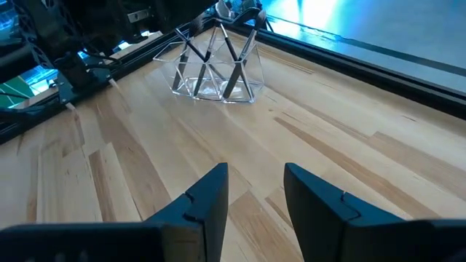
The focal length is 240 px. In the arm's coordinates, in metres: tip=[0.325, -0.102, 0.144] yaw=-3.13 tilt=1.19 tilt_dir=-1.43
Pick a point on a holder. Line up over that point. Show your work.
Holder: pixel (215, 73)
Where the gripper would land: below the image
Gap right in the image: about -0.086 m
Gap up in the image: about 0.306 m
Image right, in the arm's axes = (cos(yaw), sin(yaw)) = (cos(-3.13), sin(-3.13)) = (-1.000, -0.012)
Image up, in the arm's axes = (-sin(yaw), cos(yaw)) = (0.012, -1.000)
Move = gap right * image right + gap up * image up = -0.086 * (-1.000, -0.012) + 0.306 * (0.012, -1.000) = (0.090, -0.305) m
New position = tip + move = (0.325, -0.102) + (0.090, -0.305) = (0.415, -0.407) m
Length of the move = sqrt(0.090^2 + (-0.305)^2) = 0.318 m
Lined up already (within 0.02 m)? 0.318 >= 0.02, so no
